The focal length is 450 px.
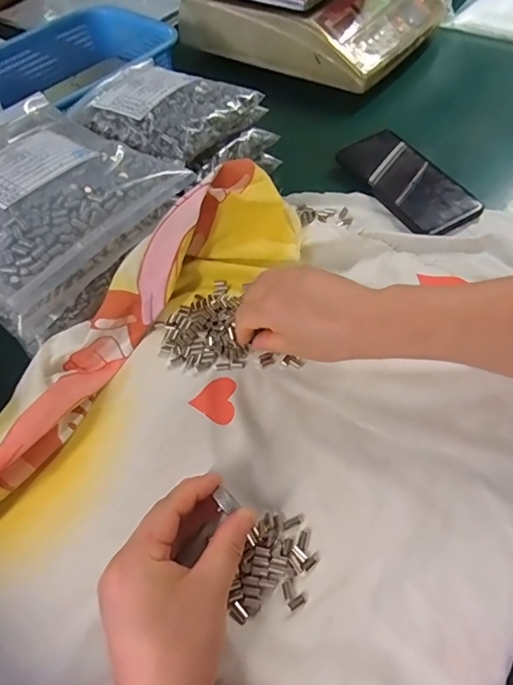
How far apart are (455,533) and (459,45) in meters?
0.75

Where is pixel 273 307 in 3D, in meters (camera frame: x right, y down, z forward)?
(0.013, -0.025, 0.326)

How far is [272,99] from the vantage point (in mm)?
690

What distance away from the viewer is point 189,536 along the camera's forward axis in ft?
0.96

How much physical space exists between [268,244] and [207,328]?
100mm

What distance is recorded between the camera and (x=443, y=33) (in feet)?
2.39

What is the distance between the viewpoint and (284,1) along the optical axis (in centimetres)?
57.3

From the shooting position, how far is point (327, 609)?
0.27 metres

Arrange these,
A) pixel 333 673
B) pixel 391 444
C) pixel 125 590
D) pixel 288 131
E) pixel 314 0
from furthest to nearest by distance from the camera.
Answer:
pixel 288 131 > pixel 314 0 > pixel 391 444 > pixel 333 673 > pixel 125 590

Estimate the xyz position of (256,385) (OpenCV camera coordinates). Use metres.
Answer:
(0.000, 0.035, 0.371)

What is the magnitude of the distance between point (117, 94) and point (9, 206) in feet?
0.62

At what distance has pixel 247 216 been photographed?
425 millimetres

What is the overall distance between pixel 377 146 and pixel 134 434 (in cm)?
40.8

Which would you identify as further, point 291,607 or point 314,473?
point 314,473

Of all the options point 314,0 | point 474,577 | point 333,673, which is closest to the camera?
point 333,673

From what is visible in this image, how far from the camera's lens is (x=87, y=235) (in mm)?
361

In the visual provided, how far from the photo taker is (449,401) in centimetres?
35.0

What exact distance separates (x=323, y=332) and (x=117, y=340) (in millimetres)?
185

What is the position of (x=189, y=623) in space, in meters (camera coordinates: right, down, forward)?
(-0.034, 0.140, 0.226)

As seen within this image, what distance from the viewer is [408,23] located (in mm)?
639

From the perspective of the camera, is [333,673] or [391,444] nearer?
[333,673]

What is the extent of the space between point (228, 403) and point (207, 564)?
0.444 feet

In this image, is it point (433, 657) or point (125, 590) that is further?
point (433, 657)
